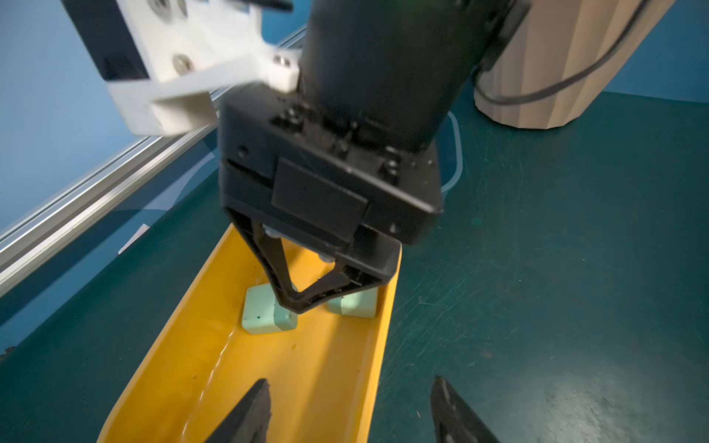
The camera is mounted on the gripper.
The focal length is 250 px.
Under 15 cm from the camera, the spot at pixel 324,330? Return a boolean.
False
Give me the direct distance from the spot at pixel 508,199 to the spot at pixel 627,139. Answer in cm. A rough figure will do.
About 19 cm.
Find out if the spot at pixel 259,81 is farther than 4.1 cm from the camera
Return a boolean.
True
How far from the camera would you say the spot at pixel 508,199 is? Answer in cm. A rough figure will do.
It's roughly 29 cm from the lens.
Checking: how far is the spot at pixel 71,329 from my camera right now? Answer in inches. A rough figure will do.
That's 10 in.
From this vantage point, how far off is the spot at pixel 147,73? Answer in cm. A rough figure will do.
Close to 8 cm.
